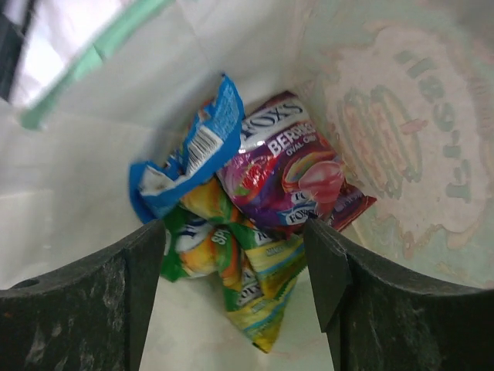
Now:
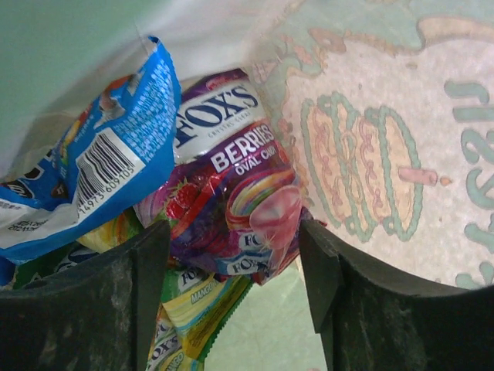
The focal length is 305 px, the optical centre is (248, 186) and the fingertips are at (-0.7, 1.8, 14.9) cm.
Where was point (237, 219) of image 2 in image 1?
[290, 185]
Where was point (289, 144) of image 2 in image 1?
[335, 140]
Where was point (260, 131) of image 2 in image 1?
[303, 127]
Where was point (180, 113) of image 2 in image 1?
[246, 121]
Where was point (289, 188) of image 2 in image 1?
[328, 162]
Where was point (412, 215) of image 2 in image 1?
[417, 158]
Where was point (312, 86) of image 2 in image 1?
[338, 89]
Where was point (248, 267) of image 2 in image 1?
[301, 217]
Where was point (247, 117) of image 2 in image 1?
[293, 119]
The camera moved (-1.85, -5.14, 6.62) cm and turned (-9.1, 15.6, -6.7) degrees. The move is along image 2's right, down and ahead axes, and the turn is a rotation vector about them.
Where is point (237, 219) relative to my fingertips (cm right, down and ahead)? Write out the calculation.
Match in image 1: (290, 185)
Lens distortion: small
Corrected for the turn = (290, 185) rotated by (9.1, -15.6, 6.7) degrees = (209, 136)
Disparity in y = 136 - 219 = -83 px
Pixels from centre = 136 - 186 = -50 px
Depth = (focal length × move down - pixels from centre × move ahead) / disparity = (305 × (-5.14) - (-50) × 6.62) / (-83) = (-1567.7 - (-331)) / (-83) = -1236.7 / (-83) = 14.9 cm
Right of the camera = (x - centre x) × depth / focal length = (237 - 248) × 14.9 / 305 = -0.5 cm
Down from the camera = (y - centre y) × depth / focal length = (219 - 186) × 14.9 / 305 = 1.6 cm
Offset = (right, down, depth) - fingertips = (-0.5, 1.6, 14.9) - (-0.7, 1.8, 14.9) = (0.2, -0.2, 0.0) cm
Between the fingers? yes
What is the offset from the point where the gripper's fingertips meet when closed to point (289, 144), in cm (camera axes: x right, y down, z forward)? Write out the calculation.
Match in image 1: (335, 140)
Lens distortion: small
Corrected for the turn = (335, 140) rotated by (9.1, -15.6, 6.7) degrees = (259, 97)
Disparity in y = 97 - 144 = -47 px
Pixels from centre = 97 - 186 = -89 px
Depth = (focal length × move down - pixels from centre × move ahead) / disparity = (305 × (-5.14) - (-89) × 6.62) / (-47) = (-1567.7 - (-589.18)) / (-47) = -978.52 / (-47) = 20.8 cm
Right of the camera = (x - centre x) × depth / focal length = (289 - 248) × 20.8 / 305 = 2.8 cm
Down from the camera = (y - centre y) × depth / focal length = (144 - 186) × 20.8 / 305 = -2.9 cm
Offset = (right, down, depth) - fingertips = (2.8, -2.9, 20.8) - (-0.7, 1.8, 14.9) = (3.5, -4.7, 5.9) cm
Between the fingers? no
